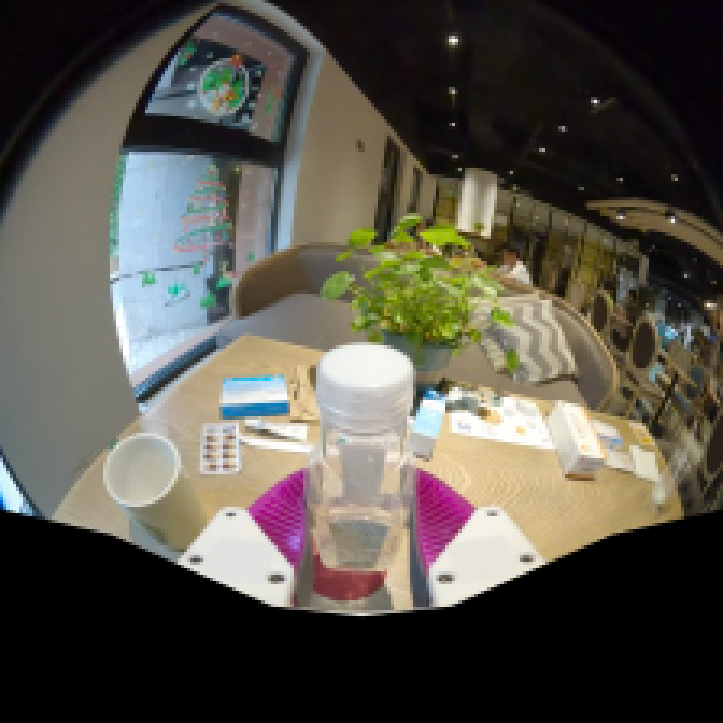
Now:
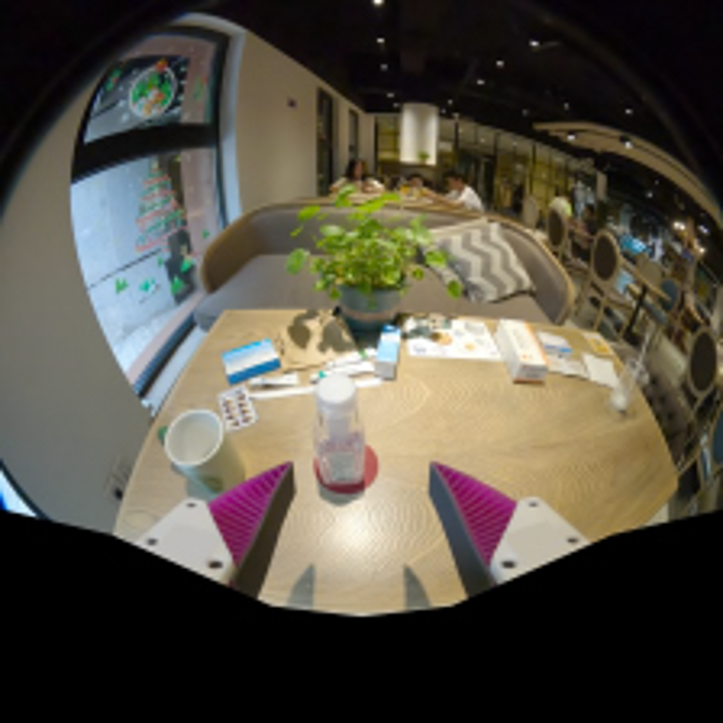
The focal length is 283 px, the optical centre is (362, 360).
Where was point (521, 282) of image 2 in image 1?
[566, 365]
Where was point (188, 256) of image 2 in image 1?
[227, 274]
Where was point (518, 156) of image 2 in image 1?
[568, 237]
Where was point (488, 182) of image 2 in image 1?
[537, 263]
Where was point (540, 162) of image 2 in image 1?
[589, 245]
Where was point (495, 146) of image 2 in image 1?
[548, 225]
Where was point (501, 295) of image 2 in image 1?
[545, 378]
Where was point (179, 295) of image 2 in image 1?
[211, 314]
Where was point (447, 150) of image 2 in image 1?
[501, 224]
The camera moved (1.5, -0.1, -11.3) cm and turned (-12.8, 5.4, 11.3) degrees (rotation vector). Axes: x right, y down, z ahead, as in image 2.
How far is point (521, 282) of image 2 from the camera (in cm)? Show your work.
In image 1: (566, 365)
Lens distortion: too large to triangulate
Estimated depth ≈ 121.1 cm
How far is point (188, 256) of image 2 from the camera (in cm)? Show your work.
In image 1: (227, 274)
Lens distortion: too large to triangulate
Estimated depth ≈ 124.6 cm
